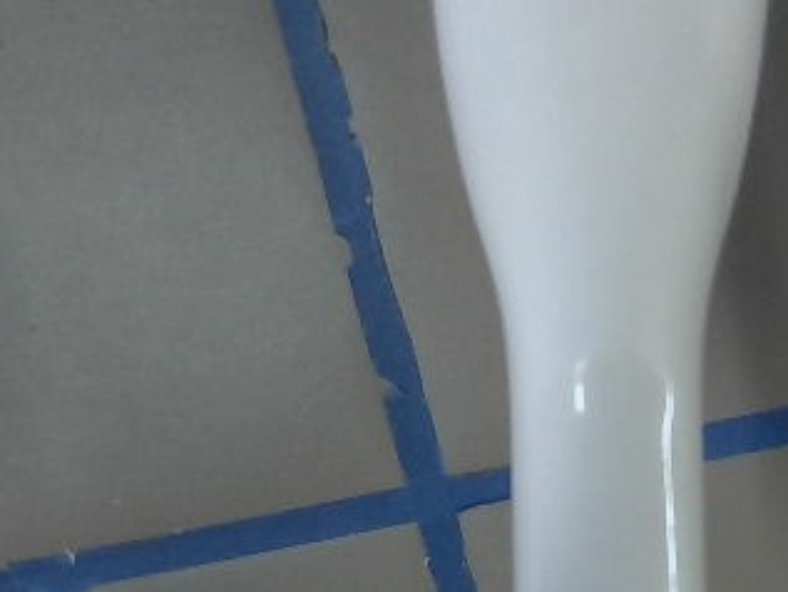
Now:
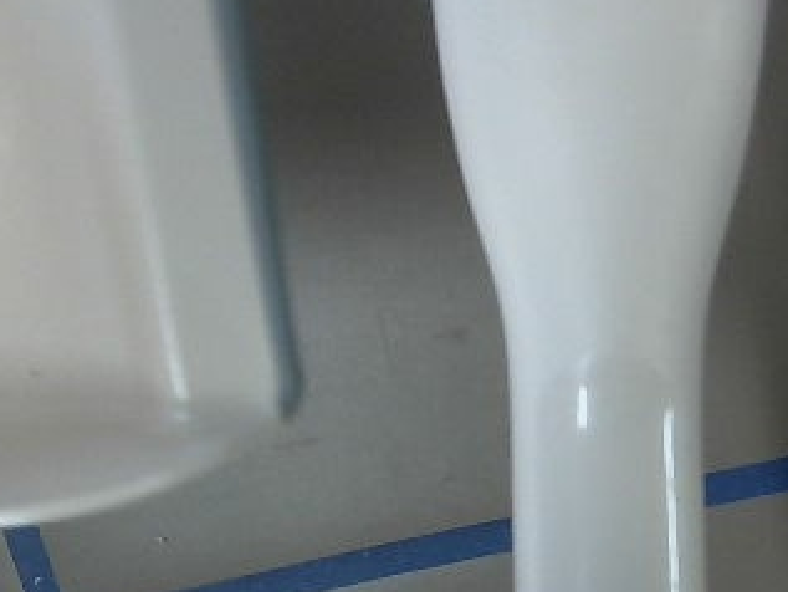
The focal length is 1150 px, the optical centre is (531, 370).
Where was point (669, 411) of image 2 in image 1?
moved
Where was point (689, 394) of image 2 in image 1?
moved
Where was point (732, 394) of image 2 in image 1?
[237, 439]
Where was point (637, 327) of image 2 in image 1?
moved
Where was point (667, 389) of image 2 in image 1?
moved
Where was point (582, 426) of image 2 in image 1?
moved
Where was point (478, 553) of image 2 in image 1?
out of view
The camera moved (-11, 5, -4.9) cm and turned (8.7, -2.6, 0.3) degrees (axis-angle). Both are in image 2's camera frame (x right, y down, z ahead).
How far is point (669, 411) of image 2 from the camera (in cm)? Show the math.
In image 1: it moved, so can't triangulate
Depth ≈ 13.9 cm
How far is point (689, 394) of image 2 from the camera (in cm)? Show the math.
In image 1: it moved, so can't triangulate
Depth ≈ 14.2 cm
